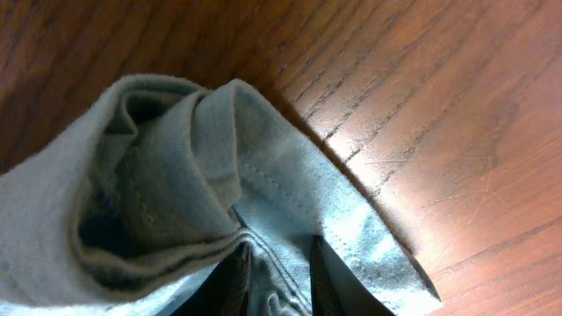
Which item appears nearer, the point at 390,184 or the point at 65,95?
the point at 65,95

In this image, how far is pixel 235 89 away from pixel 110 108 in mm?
29

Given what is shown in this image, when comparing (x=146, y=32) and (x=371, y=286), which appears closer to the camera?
(x=146, y=32)

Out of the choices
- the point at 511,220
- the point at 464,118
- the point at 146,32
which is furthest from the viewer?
the point at 511,220

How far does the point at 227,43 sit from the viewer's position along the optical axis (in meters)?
0.07

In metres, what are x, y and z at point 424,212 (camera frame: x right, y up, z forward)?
(0.053, -0.021, 0.104)

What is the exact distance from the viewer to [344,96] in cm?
7.8

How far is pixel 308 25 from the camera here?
67 millimetres

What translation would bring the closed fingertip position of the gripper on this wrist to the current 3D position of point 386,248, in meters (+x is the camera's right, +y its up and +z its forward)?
(0.040, 0.001, 0.010)

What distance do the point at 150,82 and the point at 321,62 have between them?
0.04 metres

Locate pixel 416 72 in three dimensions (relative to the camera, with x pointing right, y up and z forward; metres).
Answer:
(0.037, 0.023, 0.076)

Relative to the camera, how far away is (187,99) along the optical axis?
2.75 inches

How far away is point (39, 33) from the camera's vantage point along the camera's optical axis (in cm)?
6.3

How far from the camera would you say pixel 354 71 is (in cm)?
7.4

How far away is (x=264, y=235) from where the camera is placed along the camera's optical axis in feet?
0.31

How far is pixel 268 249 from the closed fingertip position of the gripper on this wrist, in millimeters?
5

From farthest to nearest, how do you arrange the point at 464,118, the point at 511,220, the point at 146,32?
the point at 511,220, the point at 464,118, the point at 146,32

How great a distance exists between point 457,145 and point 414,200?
0.93 inches

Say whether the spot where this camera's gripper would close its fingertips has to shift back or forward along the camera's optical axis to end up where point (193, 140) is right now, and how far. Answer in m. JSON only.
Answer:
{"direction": "back", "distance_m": 0.022}

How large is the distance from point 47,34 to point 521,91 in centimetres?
12.4

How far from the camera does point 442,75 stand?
0.08m

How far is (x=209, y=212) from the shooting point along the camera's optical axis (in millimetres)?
78

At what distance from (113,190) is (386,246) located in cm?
9.1

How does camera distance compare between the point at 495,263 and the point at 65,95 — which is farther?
the point at 495,263

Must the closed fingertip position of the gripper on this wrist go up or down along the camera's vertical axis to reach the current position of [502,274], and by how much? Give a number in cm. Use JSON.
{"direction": "down", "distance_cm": 1.9}

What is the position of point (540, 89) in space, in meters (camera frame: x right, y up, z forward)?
(0.077, 0.020, 0.083)
